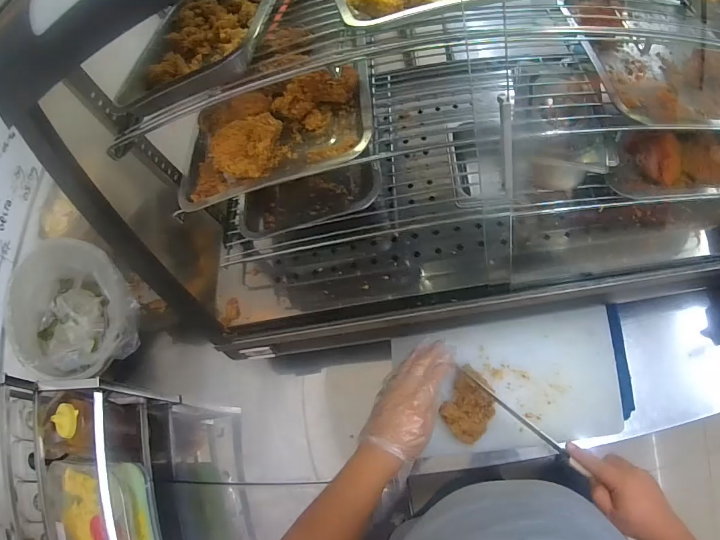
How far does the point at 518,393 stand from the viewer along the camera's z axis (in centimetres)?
56.4

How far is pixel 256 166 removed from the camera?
1.534 feet

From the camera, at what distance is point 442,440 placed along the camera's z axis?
558 millimetres

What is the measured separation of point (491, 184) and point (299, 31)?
0.347 m

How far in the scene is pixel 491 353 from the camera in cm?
59.8

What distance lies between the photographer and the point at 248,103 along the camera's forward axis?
49.7cm

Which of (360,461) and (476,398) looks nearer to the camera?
(360,461)

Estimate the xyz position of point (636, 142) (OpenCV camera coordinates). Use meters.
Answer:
(0.383, -0.197, 0.474)

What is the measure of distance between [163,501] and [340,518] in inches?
20.71

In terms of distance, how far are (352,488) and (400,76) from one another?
652 millimetres

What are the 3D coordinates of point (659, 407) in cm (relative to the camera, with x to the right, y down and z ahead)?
(46.9, 21.7, 49.9)

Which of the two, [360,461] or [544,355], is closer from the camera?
[360,461]

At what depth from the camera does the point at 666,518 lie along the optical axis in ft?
0.986

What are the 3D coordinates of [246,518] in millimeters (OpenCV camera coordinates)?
(-307, 575, 836)

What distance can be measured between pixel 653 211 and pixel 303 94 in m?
0.516

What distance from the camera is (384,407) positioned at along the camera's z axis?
0.502 m

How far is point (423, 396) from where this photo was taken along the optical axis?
1.604 feet

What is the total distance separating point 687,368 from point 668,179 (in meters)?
0.324

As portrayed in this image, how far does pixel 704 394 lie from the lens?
18.58 inches

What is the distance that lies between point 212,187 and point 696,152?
66.2 centimetres
